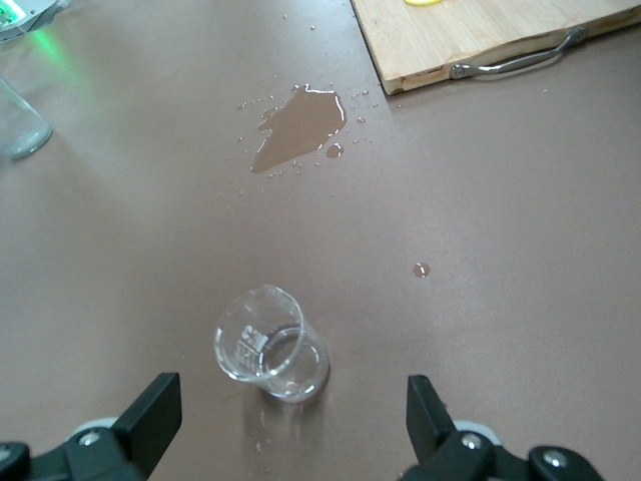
Using the gripper's own axes, the move from the fingertips to the wooden cutting board at (415,42) is 105 millimeters right, 231 millimeters up and 247 millimeters forward.
The puddle at (312,115) lies roughly 292 millimeters from the fingertips.
